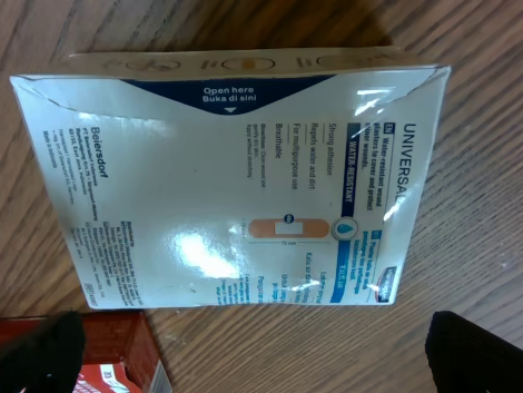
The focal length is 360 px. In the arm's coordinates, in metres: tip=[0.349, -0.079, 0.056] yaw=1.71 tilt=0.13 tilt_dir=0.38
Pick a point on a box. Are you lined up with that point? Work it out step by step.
Box: pixel (235, 160)
Where the gripper would land: (248, 271)
Gap right in the picture ≈ -0.004 m
Gap up in the picture ≈ 0.036 m
Picture right, in the arm's axes = (cos(yaw), sin(yaw)) = (cos(1.71), sin(1.71)) = (-0.139, 0.990)
Picture up, in the arm's axes = (-sin(yaw), cos(yaw)) = (-0.990, -0.139)
Move = gap right · picture right + gap up · picture up = -0.004 · (-0.139, 0.990) + 0.036 · (-0.990, -0.139) = (-0.035, -0.009) m
Target = tip + move = (0.349, -0.079) + (-0.035, -0.009) = (0.314, -0.088) m
Distance to move = √((-0.035)² + (-0.009)²) = 0.036 m
Lined up (within 0.02 m)? 0.036 ≥ 0.02, so no
